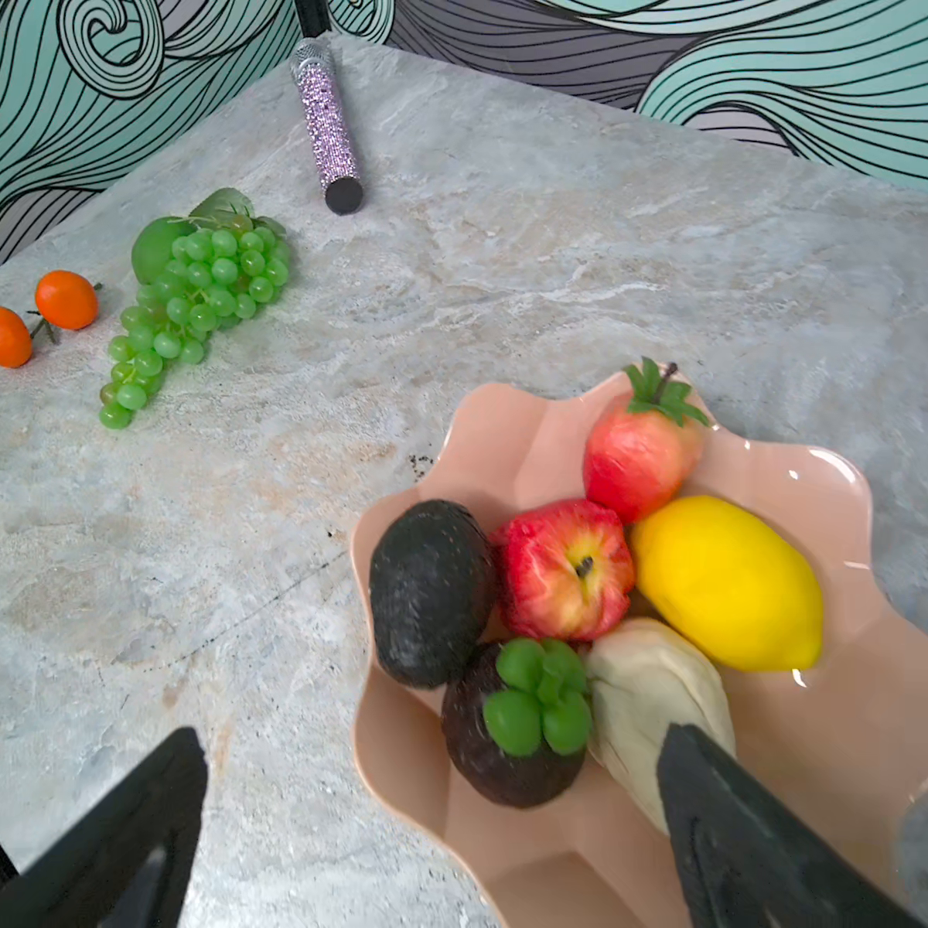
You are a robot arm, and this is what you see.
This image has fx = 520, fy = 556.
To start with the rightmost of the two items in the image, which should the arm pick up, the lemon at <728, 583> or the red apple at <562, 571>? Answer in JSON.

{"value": "the lemon"}

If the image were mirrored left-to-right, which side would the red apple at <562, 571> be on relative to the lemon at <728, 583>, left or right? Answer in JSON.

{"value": "right"}

